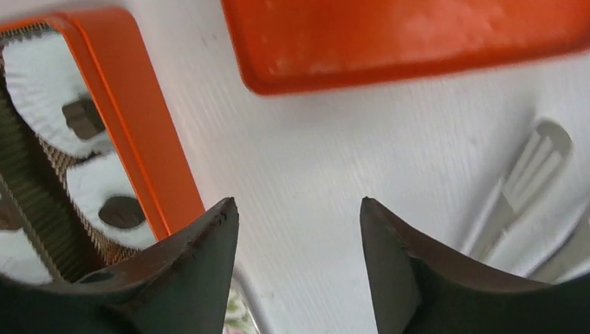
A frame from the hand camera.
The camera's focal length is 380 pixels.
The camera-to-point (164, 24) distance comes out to 22.7cm.
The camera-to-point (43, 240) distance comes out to 26.3cm.
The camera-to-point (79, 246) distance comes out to 28.9cm.
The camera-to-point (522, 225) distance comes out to 25.2cm.
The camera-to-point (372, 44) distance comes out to 21.5cm.
